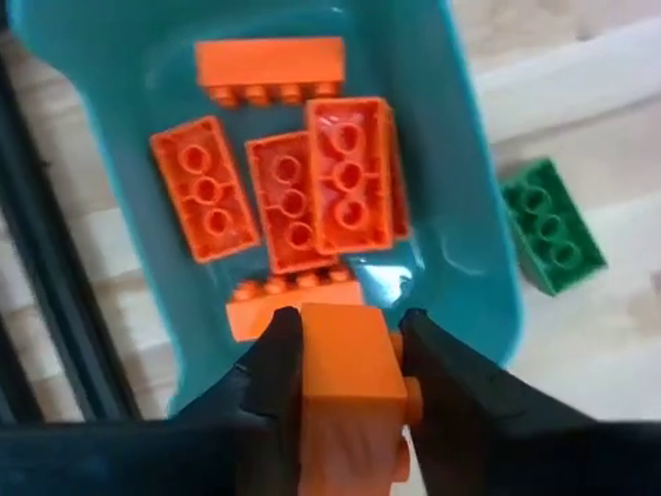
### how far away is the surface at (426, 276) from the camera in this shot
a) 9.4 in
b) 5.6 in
a) 9.4 in

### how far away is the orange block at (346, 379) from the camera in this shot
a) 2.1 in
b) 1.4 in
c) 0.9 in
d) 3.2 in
d) 3.2 in

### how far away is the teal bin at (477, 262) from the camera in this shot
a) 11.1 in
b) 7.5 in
b) 7.5 in

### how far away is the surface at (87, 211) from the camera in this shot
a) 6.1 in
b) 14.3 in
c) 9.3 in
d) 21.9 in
c) 9.3 in

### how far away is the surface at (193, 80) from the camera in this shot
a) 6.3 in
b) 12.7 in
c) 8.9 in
c) 8.9 in

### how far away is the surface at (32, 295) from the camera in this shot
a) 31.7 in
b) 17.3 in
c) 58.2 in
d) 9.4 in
d) 9.4 in

